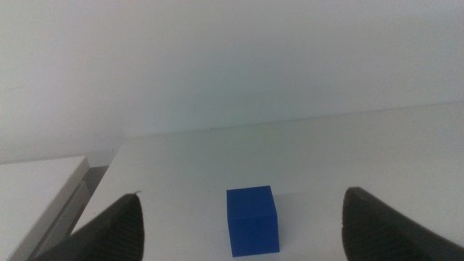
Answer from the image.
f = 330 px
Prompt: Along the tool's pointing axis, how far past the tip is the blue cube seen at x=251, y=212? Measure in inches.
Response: 6.7 inches

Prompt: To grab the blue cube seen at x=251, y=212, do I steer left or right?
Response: Right

